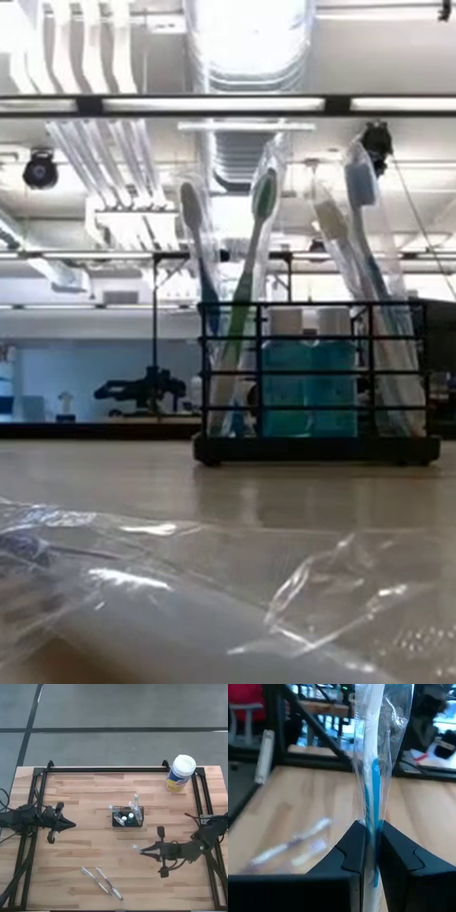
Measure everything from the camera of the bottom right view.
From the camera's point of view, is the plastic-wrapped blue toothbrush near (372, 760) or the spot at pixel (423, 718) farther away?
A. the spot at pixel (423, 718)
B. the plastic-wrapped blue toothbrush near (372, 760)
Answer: A
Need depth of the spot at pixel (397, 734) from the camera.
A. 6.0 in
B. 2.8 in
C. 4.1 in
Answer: C
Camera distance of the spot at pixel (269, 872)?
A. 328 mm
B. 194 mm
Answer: A
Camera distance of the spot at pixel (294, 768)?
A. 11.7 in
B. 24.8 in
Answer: B
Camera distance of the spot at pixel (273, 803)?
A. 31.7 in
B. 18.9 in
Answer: B
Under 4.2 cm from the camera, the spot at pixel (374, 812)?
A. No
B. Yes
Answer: A
